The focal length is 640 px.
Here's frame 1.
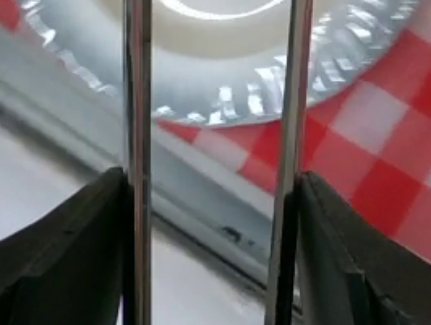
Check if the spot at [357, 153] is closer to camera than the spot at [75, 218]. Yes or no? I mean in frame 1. no
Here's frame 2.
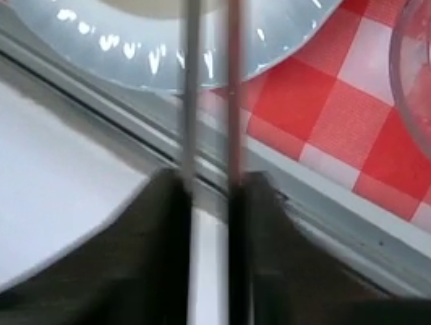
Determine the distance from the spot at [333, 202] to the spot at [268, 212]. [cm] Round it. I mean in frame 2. Approximately 21 cm.
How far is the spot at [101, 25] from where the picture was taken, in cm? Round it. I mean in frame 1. 31 cm, roughly.
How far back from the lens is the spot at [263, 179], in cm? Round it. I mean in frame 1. It's 34 cm away.
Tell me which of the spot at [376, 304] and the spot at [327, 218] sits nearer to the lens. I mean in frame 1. The spot at [376, 304] is nearer.
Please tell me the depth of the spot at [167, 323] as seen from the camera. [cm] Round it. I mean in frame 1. Roughly 38 cm from the viewpoint.
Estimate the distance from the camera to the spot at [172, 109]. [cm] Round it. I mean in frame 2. About 34 cm from the camera.
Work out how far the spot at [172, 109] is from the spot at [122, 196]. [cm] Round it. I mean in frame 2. It's about 7 cm.
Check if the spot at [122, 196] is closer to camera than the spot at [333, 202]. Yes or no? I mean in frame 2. no
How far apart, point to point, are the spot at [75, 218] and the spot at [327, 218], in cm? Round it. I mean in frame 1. Looks like 4 cm.
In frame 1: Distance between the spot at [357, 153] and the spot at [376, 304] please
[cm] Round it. Just about 26 cm.
